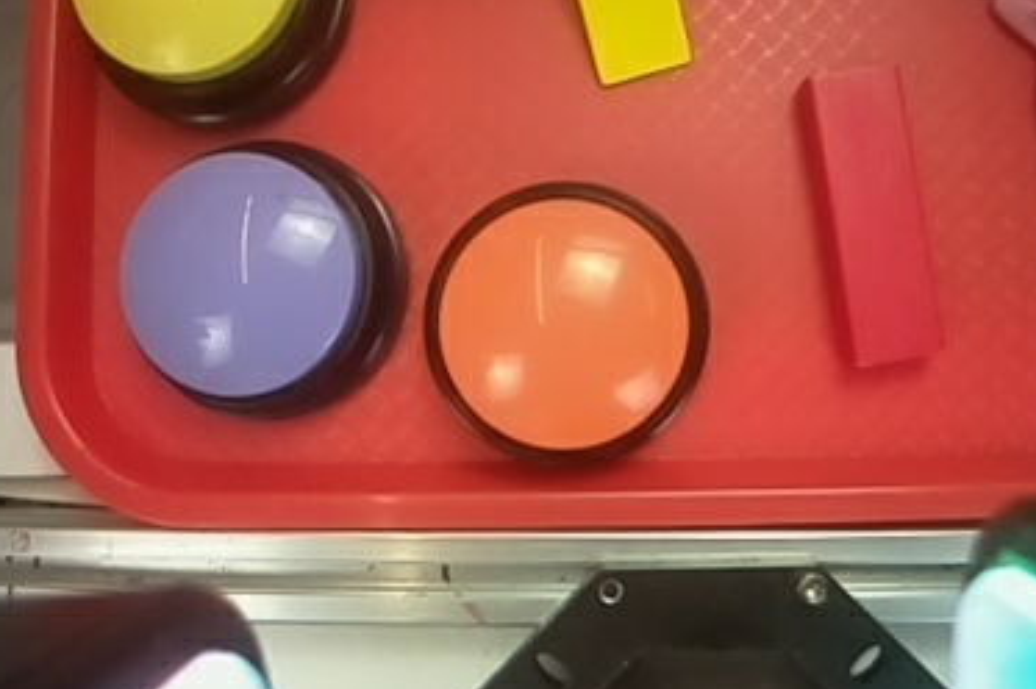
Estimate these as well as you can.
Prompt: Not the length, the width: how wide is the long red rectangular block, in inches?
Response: 1.2

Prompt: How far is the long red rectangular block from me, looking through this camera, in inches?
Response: 11.1

